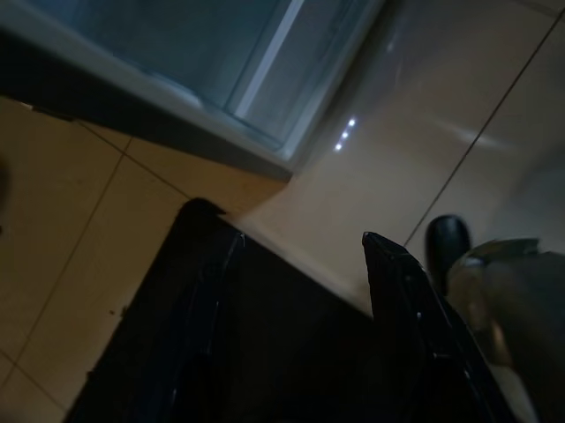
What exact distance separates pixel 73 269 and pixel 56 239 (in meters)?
0.081

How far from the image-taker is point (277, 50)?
0.388 metres

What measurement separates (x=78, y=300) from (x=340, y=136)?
27.37 inches

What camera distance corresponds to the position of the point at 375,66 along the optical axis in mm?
585

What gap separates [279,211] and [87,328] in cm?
54.1

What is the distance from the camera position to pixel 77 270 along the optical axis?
2.721 feet

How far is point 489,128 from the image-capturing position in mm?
567

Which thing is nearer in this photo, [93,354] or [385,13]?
[385,13]

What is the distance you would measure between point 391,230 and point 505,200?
0.179m

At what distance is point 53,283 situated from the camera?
846mm

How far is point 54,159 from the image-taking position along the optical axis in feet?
2.718

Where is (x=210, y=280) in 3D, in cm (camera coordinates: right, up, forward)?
(-1.6, -1.6, 8.2)

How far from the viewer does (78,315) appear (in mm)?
831

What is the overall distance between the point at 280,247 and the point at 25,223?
0.634 meters

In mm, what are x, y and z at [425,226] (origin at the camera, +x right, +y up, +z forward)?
(235, -29, 592)

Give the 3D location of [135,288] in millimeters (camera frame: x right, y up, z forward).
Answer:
(-320, -175, 786)

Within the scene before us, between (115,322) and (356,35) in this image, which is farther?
(115,322)

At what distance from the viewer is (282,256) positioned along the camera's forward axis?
66.6cm

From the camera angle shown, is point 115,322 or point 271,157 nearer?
point 271,157

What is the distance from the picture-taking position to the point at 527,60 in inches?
21.70

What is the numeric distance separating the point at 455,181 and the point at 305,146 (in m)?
0.250
